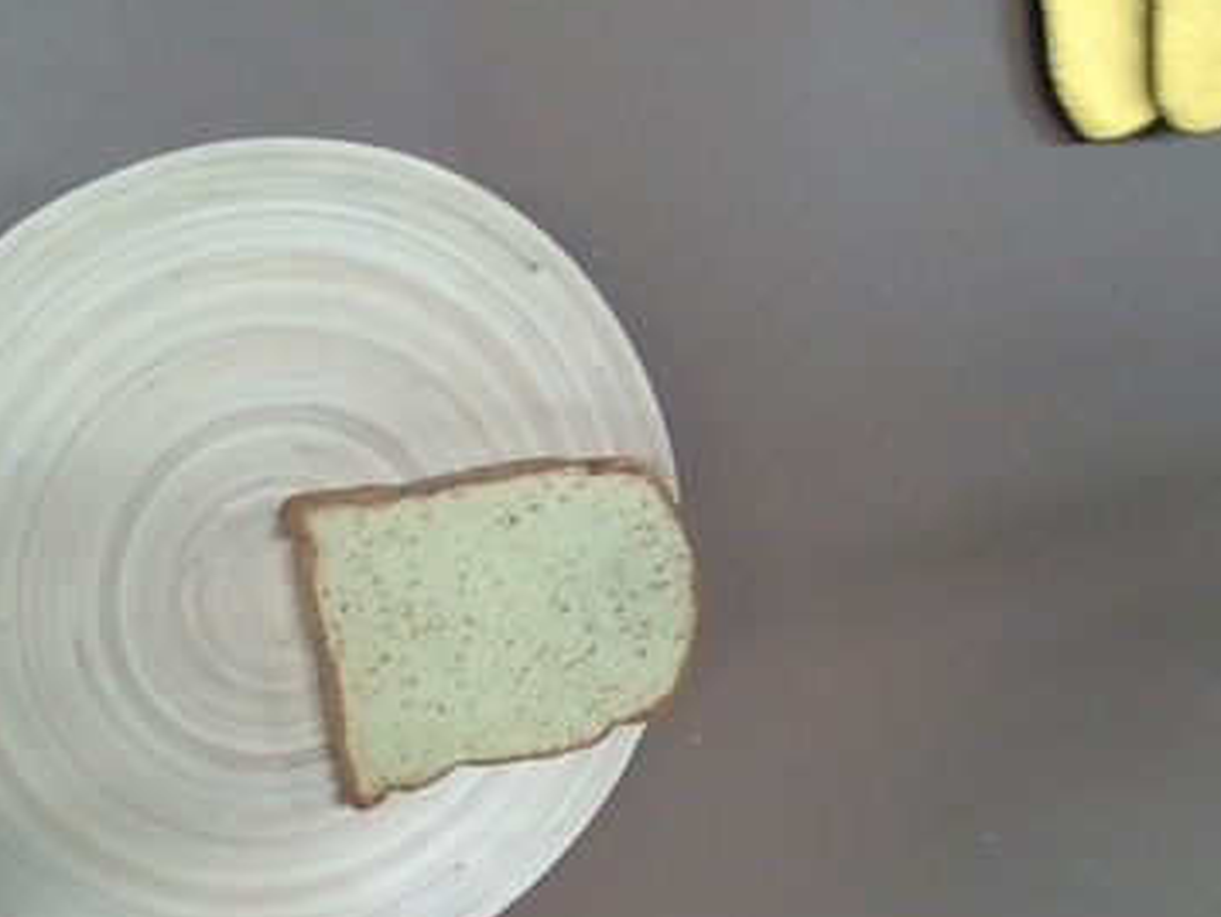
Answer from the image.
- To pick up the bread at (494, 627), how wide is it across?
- About 0.143 metres.
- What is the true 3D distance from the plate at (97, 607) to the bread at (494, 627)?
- About 0.138 metres.
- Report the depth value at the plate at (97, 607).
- About 0.442 metres.
